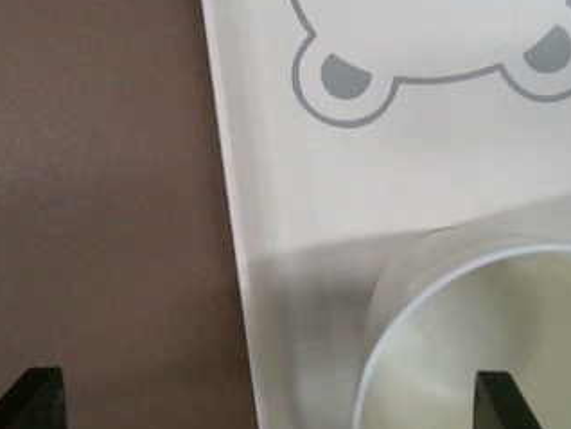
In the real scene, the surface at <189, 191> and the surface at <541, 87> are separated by 11 cm, point to point.
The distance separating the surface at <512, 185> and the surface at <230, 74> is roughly 9 cm.
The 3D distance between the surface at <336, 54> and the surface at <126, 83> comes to 7 cm.
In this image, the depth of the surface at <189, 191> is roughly 22 cm.
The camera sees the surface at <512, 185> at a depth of 21 cm.
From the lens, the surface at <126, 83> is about 21 cm away.
